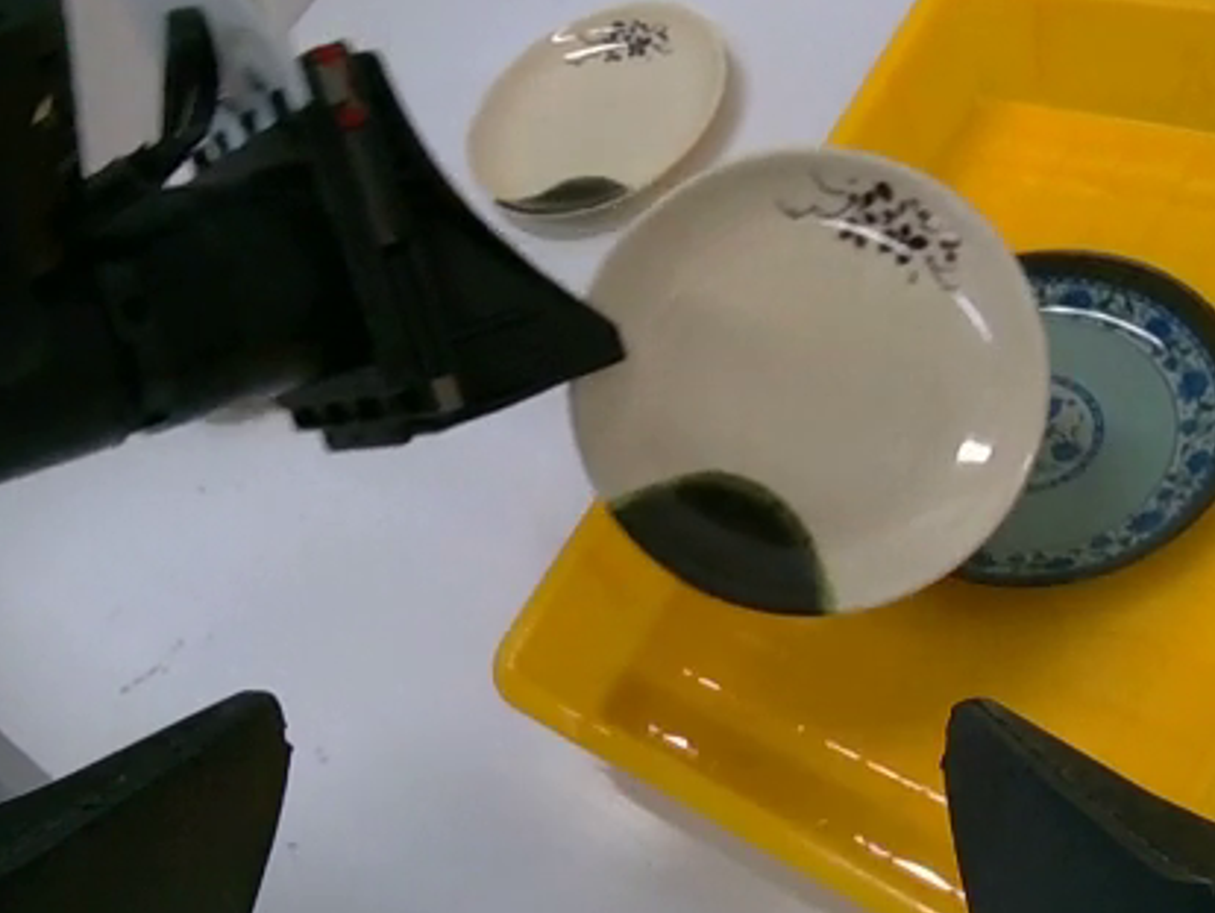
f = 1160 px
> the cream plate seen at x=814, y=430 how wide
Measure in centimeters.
I'd put it at 14.6 cm.
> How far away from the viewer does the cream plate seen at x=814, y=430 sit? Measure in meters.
Roughly 0.378 m.
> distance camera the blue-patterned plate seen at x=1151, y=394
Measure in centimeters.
The camera is 43.5 cm from the blue-patterned plate seen at x=1151, y=394.
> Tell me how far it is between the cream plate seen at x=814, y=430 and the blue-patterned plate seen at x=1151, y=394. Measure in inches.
The distance is about 5.9 in.
